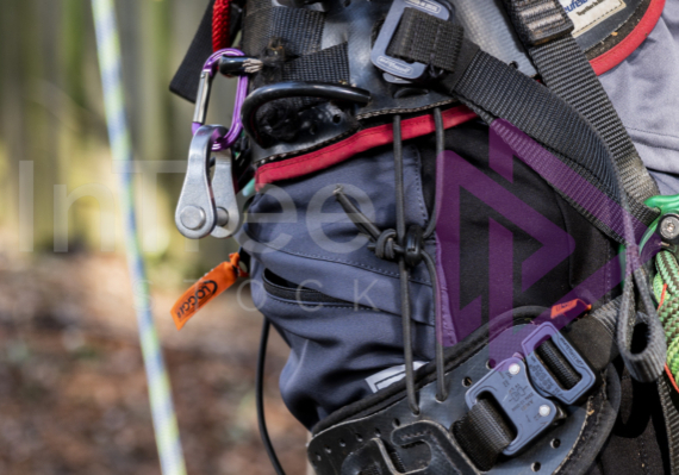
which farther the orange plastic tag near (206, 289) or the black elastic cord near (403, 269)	The orange plastic tag
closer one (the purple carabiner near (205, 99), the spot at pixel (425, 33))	The spot at pixel (425, 33)
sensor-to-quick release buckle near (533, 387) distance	0.600 m
